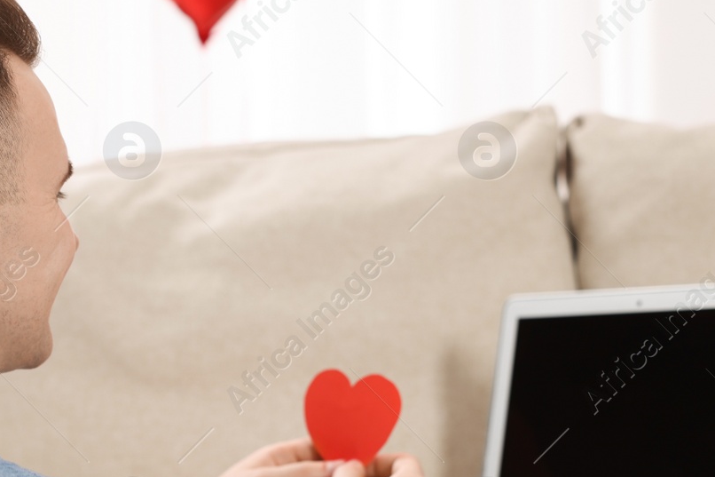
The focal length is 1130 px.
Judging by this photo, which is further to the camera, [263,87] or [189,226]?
[263,87]

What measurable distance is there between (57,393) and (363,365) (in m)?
0.38

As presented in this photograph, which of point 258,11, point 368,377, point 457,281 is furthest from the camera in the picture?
point 258,11

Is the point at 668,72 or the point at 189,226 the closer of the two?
the point at 189,226

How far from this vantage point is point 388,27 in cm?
224

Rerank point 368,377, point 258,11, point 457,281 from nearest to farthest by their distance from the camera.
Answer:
point 368,377 → point 457,281 → point 258,11

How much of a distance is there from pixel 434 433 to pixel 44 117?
76 cm

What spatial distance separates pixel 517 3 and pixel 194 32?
632 mm

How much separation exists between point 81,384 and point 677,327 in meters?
0.72

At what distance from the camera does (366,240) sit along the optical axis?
1.45 meters

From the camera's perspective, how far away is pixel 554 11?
2.26 m

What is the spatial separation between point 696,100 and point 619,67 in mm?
164

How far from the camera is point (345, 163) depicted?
153cm

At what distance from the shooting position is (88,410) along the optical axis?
1.37 meters

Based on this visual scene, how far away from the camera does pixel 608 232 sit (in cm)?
151

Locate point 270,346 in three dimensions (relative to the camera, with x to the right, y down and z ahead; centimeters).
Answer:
(-11, 13, 139)

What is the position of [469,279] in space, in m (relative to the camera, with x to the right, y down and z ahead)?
(0.14, 0.05, 1.44)

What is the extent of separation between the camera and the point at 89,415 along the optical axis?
1.37 meters

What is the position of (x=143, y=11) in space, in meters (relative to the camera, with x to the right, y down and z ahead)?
(-0.42, -0.44, 2.22)

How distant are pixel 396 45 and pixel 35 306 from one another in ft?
5.20

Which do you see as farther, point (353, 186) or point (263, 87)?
point (263, 87)

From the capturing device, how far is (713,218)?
1.47 metres

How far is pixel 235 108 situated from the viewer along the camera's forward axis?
2222 mm
